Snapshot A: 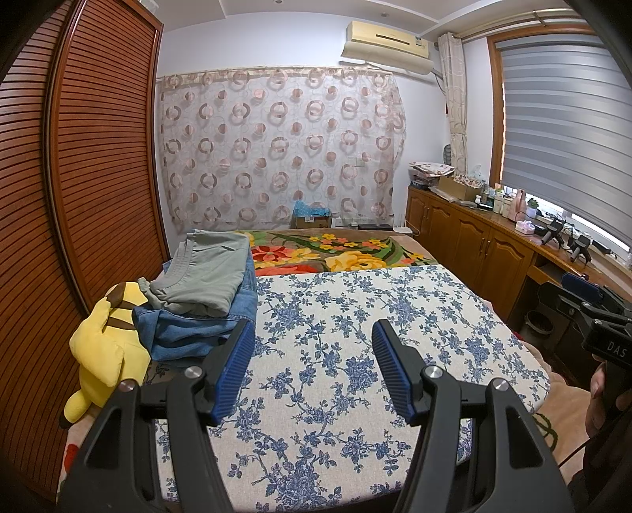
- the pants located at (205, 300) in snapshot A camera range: 0.29 meters
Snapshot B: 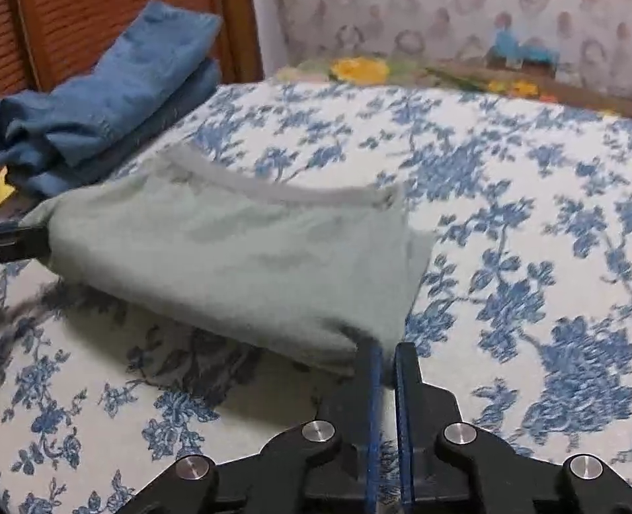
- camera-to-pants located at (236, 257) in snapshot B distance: 0.19 meters
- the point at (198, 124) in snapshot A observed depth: 1.68 meters
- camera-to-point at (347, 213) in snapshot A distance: 2.24 meters
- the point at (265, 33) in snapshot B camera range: 2.13 meters
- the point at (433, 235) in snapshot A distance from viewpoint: 1.92 meters
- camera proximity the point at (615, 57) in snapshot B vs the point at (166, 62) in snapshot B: The point at (166, 62) in snapshot B
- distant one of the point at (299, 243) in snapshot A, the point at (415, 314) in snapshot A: The point at (299, 243) in snapshot A
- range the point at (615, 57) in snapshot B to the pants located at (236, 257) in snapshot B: 2.05 meters
